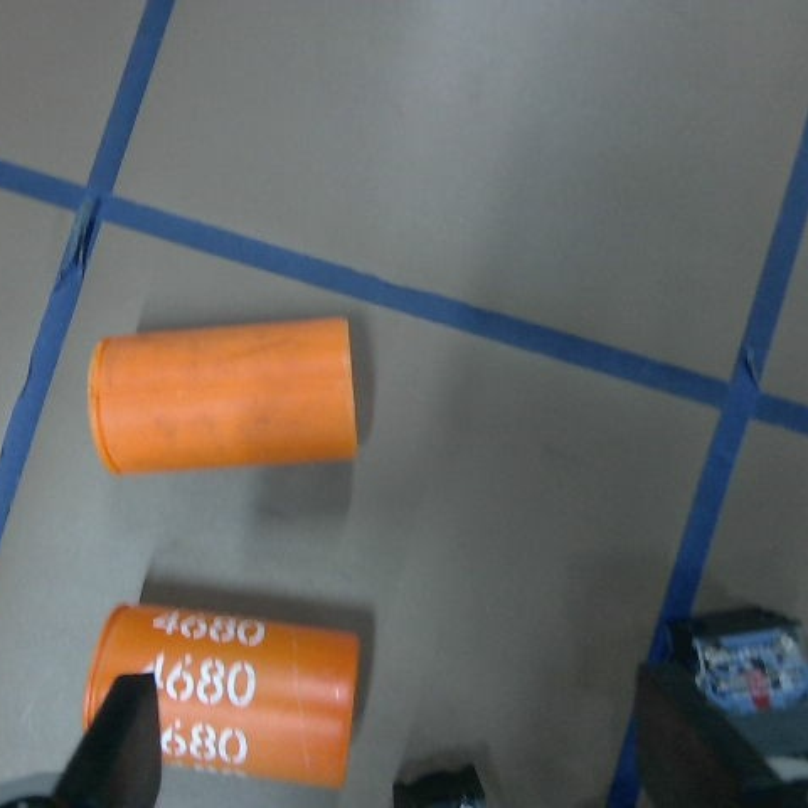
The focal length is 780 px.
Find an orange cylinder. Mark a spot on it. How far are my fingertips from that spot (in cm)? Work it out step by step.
Where the fingertips would meet: at (389, 686), depth ≈ 16.0 cm
Orange cylinder: at (255, 691), depth ≈ 24.2 cm
Ahead = object depth − fingertip depth = 24.2 − 16.0 = 8.2 cm
Right of the fingertips ≈ -3.5 cm
Down from the fingertips ≈ 3.1 cm
Straight-line distance = √(ahead² + right² + down²) = √(8.2² + (-3.5)² + 3.1²) = 9.4 cm
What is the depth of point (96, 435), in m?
0.251
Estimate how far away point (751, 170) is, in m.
0.260
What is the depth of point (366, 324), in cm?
26.4
